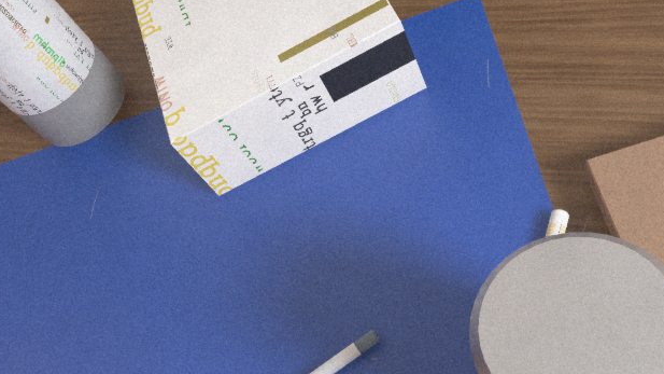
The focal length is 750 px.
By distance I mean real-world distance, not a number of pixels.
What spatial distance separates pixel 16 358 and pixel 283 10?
0.274 meters

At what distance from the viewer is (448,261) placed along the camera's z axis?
402mm

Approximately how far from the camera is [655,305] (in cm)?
24.4

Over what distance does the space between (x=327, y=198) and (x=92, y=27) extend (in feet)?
0.981

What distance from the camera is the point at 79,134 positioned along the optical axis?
548 mm

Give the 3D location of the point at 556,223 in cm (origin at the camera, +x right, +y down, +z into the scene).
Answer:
(11.5, 1.9, 38.1)

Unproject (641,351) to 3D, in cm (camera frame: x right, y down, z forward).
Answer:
(9.9, 5.3, 23.8)

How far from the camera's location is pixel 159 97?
45.6 centimetres

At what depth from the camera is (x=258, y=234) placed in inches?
17.92

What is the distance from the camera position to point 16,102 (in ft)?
1.694

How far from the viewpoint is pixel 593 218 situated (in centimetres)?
38.6

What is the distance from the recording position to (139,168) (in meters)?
0.520

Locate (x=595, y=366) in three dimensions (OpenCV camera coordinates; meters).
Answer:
(0.085, 0.058, 0.241)

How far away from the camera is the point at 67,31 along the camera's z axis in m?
0.511
